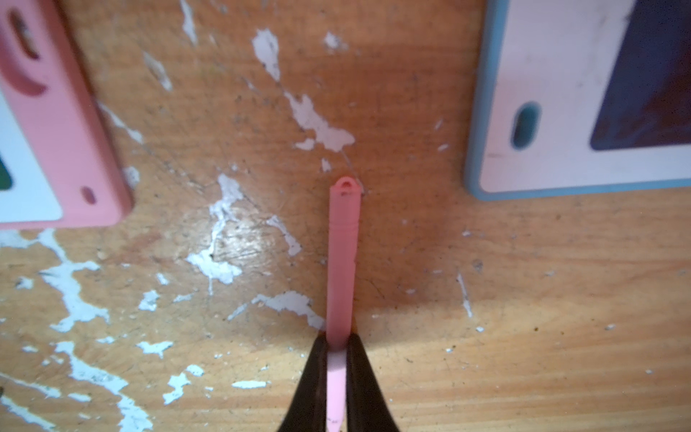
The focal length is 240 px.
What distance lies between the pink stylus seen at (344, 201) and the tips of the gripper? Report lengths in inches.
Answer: About 2.3 in.
